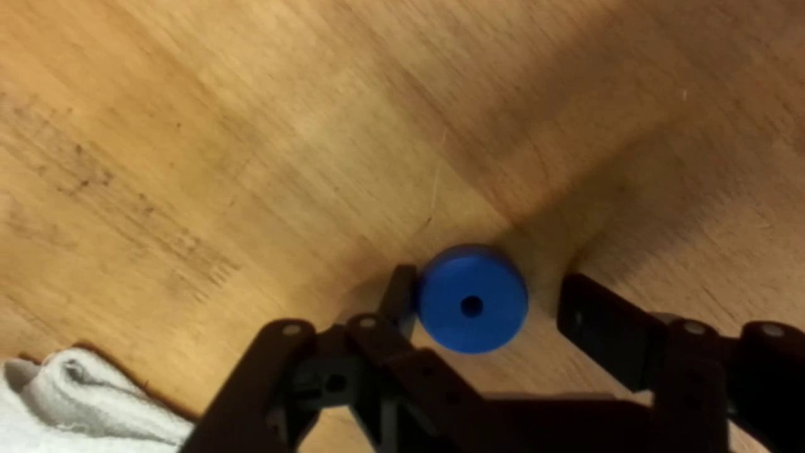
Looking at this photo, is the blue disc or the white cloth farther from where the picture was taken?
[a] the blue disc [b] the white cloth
b
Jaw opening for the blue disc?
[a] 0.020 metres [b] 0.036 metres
b
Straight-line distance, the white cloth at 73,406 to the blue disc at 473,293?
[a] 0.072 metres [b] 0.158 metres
b
